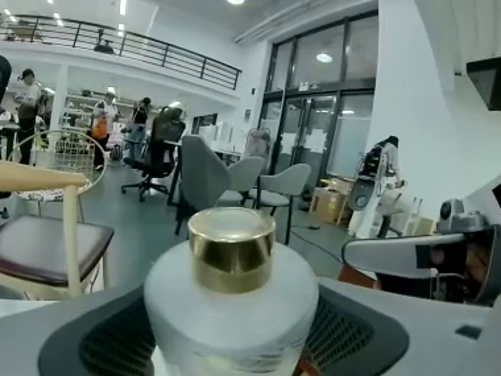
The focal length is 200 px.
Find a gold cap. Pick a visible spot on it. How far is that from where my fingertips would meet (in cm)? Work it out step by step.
Where the fingertips would meet: pixel (245, 278), depth ~ 11.0 cm
Gold cap: pixel (231, 247), depth ~ 5.3 cm
Forward = object depth - fingertip depth = 5.3 - 11.0 = -5.7 cm
Right of the fingertips ~ -0.8 cm
Down from the fingertips ~ -3.7 cm
Distance = sqrt(forward**2 + right**2 + down**2) = sqrt((-5.7)**2 + (-0.8)**2 + (-3.7)**2) = 6.8 cm
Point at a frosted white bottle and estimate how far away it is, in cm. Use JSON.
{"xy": [231, 334], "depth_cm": 5.0}
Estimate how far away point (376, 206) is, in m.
2.322
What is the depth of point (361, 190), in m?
2.439
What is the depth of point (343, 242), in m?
2.204
